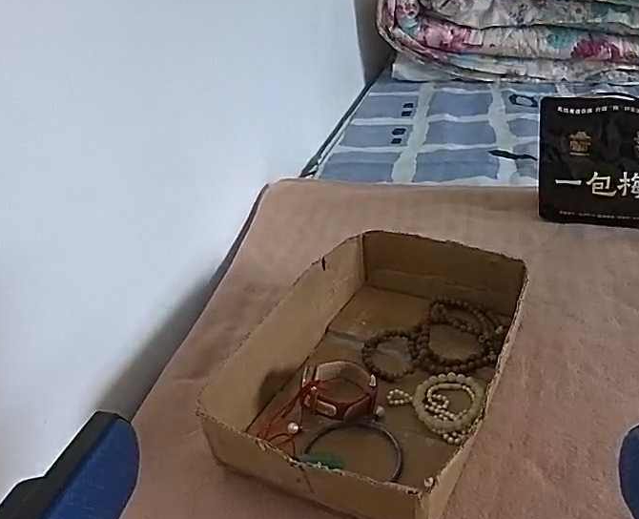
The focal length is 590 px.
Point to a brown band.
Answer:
(339, 395)

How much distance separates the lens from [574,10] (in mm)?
1128

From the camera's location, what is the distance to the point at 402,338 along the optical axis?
0.500 meters

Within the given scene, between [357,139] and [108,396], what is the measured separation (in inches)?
27.07

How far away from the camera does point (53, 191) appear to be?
1.299 feet

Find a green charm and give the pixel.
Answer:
(322, 461)

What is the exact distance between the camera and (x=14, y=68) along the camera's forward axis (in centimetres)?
34.3

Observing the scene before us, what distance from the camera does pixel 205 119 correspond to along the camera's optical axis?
2.020 ft

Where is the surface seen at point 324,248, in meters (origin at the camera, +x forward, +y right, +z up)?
(0.669, 0.006, 0.013)

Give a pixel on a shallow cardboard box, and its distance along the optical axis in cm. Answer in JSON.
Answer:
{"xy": [448, 274], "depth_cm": 53.0}

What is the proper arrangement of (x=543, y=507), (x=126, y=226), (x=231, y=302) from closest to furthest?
(x=543, y=507) < (x=126, y=226) < (x=231, y=302)

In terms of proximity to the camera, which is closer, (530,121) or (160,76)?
(160,76)

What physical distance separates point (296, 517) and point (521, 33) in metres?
1.156

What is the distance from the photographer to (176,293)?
0.572 metres

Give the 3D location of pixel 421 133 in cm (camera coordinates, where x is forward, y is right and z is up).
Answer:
(101.3, 17.8, 22.4)

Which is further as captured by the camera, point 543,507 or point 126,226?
point 126,226

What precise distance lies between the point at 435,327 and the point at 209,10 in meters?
0.409

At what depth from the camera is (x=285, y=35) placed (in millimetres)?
826

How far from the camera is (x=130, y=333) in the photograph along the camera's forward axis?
495mm

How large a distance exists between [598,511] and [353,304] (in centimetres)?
29.4
